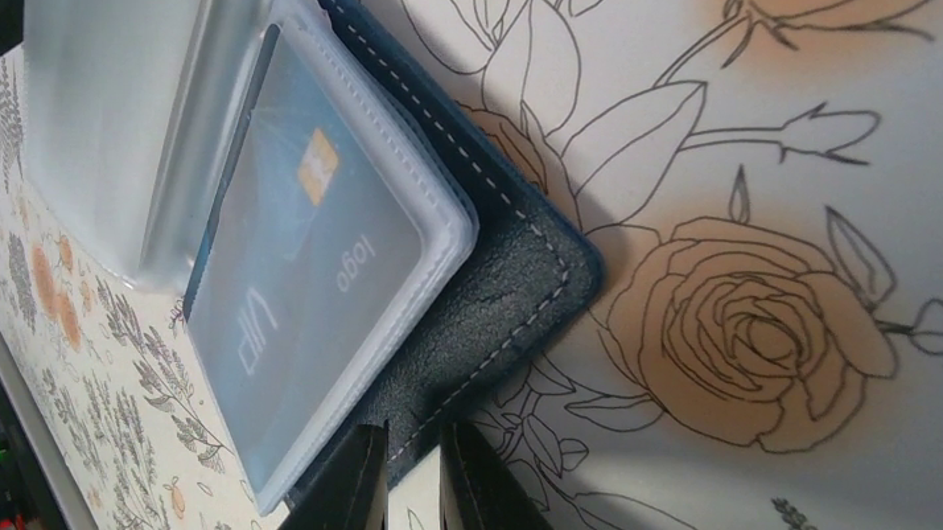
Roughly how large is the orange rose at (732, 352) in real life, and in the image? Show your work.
Actual size ≈ 2.5 cm
Opposite edges: (671, 416), (826, 256)
Size in pixels = √((826 − 671)² + (416 − 256)²) = 223 px
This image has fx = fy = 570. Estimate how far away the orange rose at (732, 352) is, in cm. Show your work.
Distance = focal length × actual size ÷ size in pixels = 570 × 2.5 ÷ 223 = 6.4 cm
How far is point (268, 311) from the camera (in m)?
0.117
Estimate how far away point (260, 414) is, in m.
0.126
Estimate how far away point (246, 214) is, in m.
0.117
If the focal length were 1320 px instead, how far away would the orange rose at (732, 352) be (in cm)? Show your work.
Distance = focal length × actual size ÷ size in pixels = 1320 × 2.5 ÷ 223 = 14.8 cm
